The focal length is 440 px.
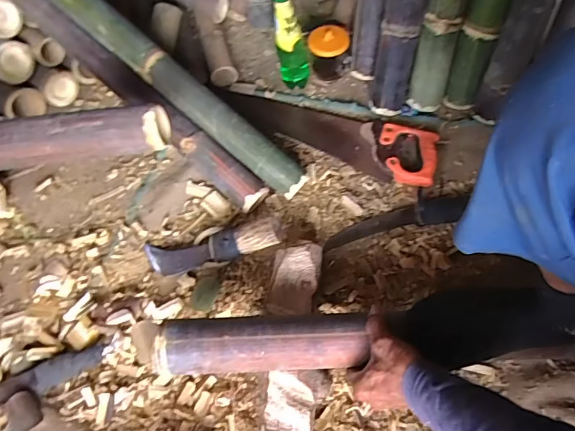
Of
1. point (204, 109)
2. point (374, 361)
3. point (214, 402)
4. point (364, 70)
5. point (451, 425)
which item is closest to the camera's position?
point (451, 425)

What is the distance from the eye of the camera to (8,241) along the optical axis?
809mm

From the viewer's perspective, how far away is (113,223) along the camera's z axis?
2.652 feet

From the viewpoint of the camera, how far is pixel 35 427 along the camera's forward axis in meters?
0.630

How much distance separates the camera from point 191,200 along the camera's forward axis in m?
0.803

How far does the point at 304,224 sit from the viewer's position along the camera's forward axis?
0.766 meters

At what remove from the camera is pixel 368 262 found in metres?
0.717

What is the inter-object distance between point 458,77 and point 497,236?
19.97 inches

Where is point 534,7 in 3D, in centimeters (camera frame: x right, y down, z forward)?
(37.9, -32.0, 65.9)

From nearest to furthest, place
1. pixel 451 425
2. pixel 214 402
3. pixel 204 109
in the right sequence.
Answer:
1. pixel 451 425
2. pixel 214 402
3. pixel 204 109

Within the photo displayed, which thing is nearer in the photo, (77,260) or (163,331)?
(163,331)

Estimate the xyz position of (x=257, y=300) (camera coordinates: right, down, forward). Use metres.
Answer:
(-0.046, 0.135, 0.711)

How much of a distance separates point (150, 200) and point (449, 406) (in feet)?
1.966

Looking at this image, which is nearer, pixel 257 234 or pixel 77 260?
pixel 257 234

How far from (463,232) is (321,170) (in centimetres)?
45.6

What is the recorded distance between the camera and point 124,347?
0.681 metres

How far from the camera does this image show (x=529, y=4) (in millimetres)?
662

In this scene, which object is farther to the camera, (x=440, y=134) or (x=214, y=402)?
(x=440, y=134)

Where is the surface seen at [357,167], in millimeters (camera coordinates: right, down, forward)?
(127, -86, 800)

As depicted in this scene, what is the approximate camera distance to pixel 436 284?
0.681 meters

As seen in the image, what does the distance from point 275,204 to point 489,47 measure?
454mm

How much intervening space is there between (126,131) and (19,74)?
0.436m

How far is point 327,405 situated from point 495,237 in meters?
0.373
